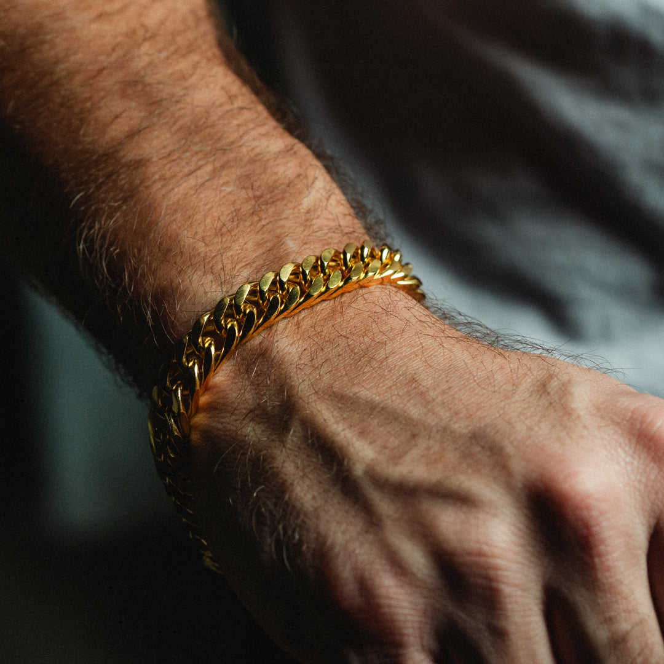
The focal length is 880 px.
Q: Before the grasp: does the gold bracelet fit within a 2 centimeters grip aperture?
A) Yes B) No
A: A
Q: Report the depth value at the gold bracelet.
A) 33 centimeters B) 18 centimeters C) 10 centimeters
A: B
